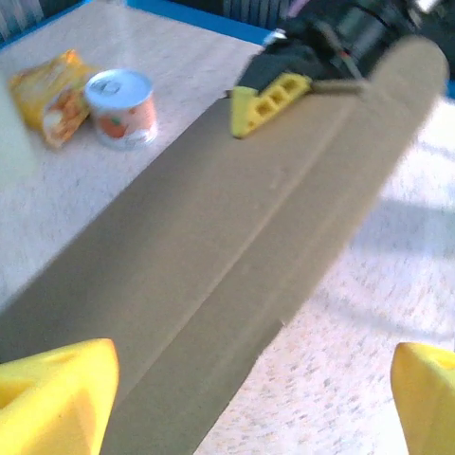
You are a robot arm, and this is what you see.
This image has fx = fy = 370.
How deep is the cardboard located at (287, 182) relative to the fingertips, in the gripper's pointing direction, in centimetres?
About 13 cm along the axis.
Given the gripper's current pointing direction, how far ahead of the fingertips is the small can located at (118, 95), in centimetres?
37 cm in the pointing direction.
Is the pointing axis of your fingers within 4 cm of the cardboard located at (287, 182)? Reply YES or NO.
YES
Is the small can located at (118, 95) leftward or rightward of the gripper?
Should be left.
